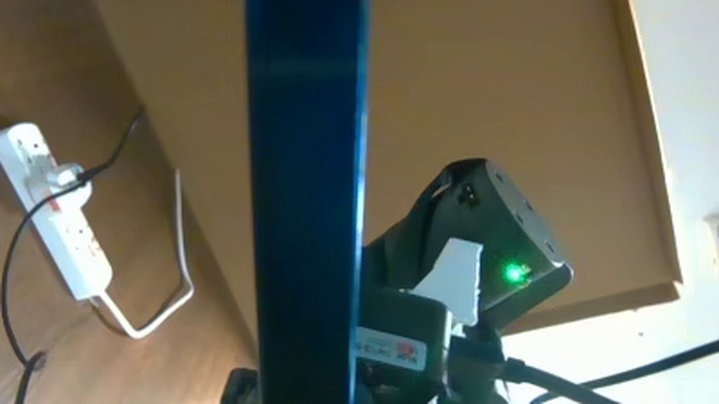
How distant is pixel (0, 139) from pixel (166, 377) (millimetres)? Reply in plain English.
As the crow flies, pixel (166, 377) to pixel (0, 139) is 381 mm.
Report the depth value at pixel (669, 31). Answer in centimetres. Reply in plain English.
In this image, the depth of pixel (669, 31) is roughly 239.7 cm.
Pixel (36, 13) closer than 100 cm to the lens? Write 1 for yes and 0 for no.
1
